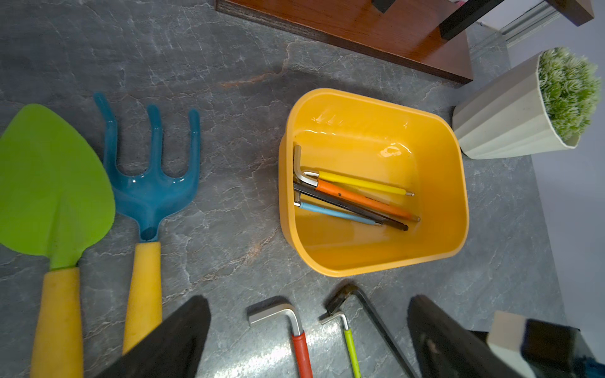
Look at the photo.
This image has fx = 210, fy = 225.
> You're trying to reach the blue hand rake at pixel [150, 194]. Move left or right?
For the blue hand rake at pixel [150, 194], it's left.
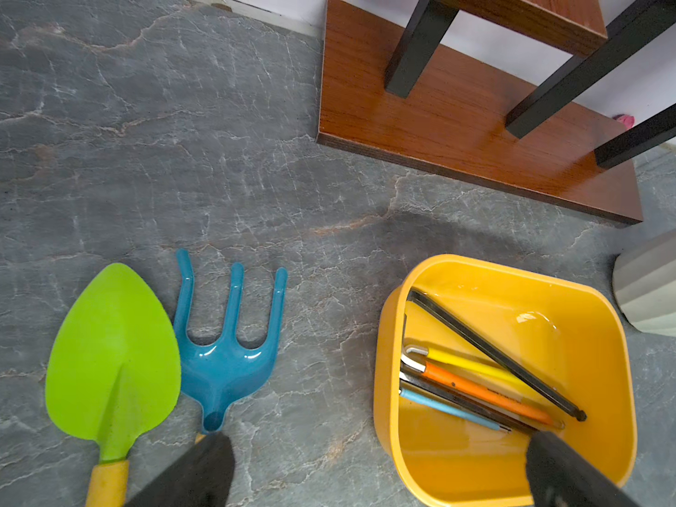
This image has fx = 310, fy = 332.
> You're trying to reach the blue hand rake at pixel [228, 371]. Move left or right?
For the blue hand rake at pixel [228, 371], it's left.
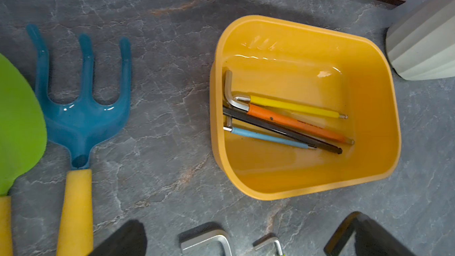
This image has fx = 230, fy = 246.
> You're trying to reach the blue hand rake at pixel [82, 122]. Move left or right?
For the blue hand rake at pixel [82, 122], it's left.
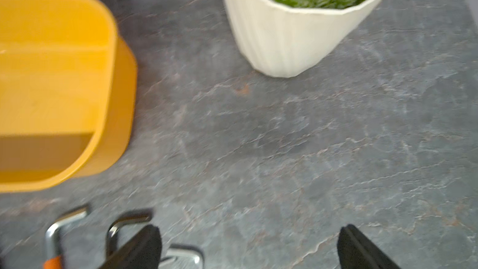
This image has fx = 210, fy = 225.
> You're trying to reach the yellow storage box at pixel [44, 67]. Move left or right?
For the yellow storage box at pixel [44, 67], it's left.
